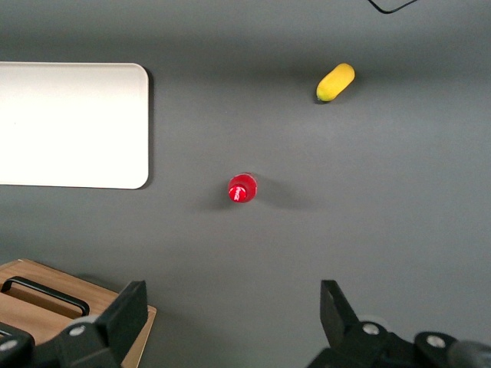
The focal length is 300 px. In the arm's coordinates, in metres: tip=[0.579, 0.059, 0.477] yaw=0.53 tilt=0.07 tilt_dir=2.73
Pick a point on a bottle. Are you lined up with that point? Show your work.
Bottle: at (242, 185)
Where the gripper would land: (255, 193)
Offset right in the image ≈ -0.016 m
Offset up in the image ≈ 0.029 m
Image right, in the arm's axes = (cos(yaw), sin(yaw)) = (cos(0.53), sin(0.53)) = (0.863, 0.506)
Image up, in the arm's axes = (-sin(yaw), cos(yaw)) = (-0.506, 0.863)
Move = offset right × image right + offset up × image up = -0.016 × (0.863, 0.506) + 0.029 × (-0.506, 0.863) = (-0.028, 0.017) m
New position = tip + move = (0.579, 0.059) + (-0.028, 0.017) = (0.551, 0.076) m
Length of the move = √((-0.028)² + 0.017²) = 0.033 m
Lined up (within 0.02 m)? 0.033 ≥ 0.02, so no
